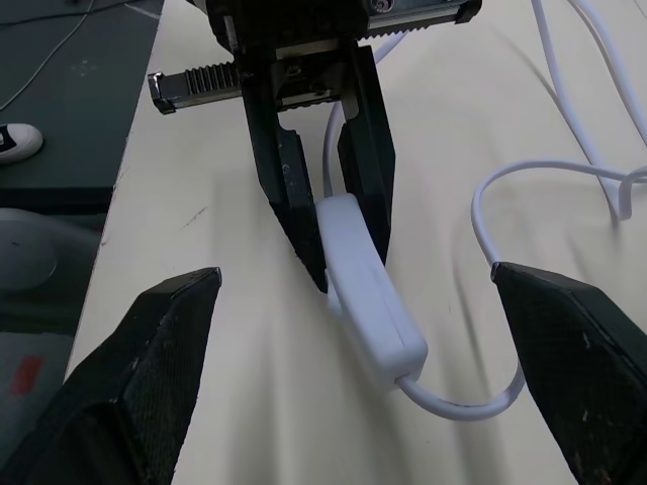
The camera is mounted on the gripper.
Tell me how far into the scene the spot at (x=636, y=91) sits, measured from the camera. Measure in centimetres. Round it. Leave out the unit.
28

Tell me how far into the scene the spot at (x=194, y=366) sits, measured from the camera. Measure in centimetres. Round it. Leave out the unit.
8

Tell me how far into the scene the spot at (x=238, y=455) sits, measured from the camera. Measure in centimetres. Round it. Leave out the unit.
16

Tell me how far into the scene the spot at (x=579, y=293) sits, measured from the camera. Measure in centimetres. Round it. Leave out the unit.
8

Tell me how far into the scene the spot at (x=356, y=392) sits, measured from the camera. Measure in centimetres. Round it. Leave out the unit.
17

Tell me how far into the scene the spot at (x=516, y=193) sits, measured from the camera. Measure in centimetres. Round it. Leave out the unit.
23

